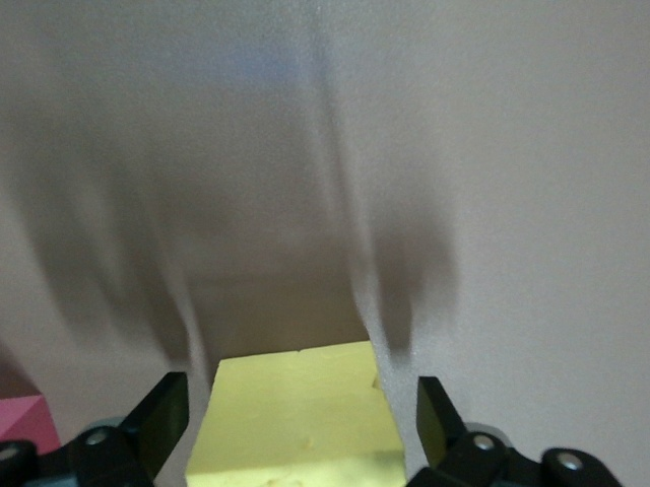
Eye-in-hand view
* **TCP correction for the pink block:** 11 cm left, then 0 cm down
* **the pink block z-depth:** 15 cm
